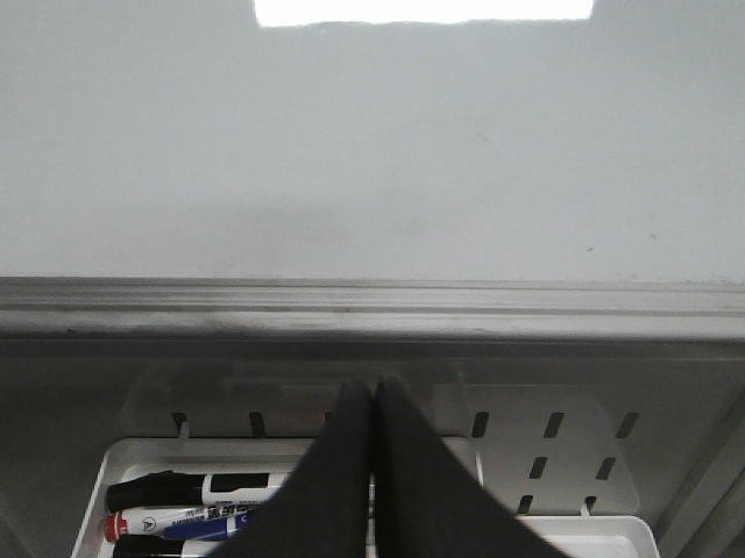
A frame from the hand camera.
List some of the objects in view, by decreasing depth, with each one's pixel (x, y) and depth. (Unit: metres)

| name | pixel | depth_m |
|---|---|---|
| white tray | [576, 536] | 0.370 |
| white tray | [127, 459] | 0.315 |

